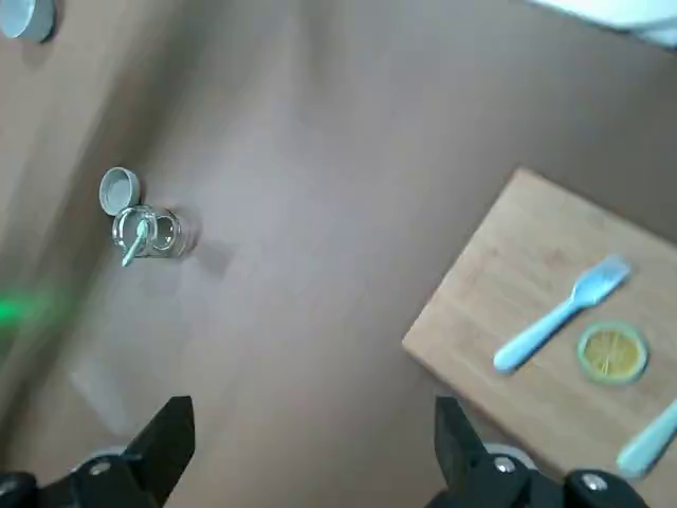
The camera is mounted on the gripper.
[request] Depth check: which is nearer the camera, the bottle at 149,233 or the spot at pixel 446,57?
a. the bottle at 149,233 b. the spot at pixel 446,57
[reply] b
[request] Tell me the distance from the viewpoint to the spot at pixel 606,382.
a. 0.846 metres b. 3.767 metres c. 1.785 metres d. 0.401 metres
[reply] d
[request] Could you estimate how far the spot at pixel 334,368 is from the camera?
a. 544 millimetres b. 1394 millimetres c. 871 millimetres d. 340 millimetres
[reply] a
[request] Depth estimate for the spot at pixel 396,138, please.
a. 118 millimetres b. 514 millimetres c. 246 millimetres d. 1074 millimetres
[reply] b
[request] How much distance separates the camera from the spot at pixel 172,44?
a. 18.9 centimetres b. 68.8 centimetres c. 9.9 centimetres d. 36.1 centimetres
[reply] b
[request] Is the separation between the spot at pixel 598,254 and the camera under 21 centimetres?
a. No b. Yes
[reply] a
